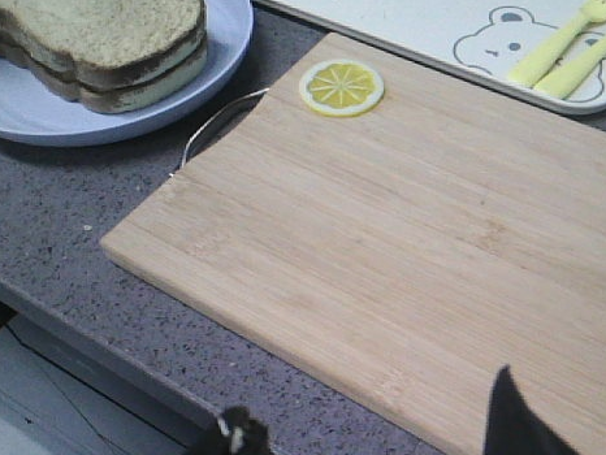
Taking the lemon slice as the reference point, is the top bread to the right or to the left in the picture?
Answer:
left
Which way in the image should the gripper move, vertically, to back off from the lemon slice? Reply with up or down.
Answer:
down
Quick check: if the gripper pushes 20 cm straight ahead, do the fingertips stop short of the top bread?
Answer:
yes
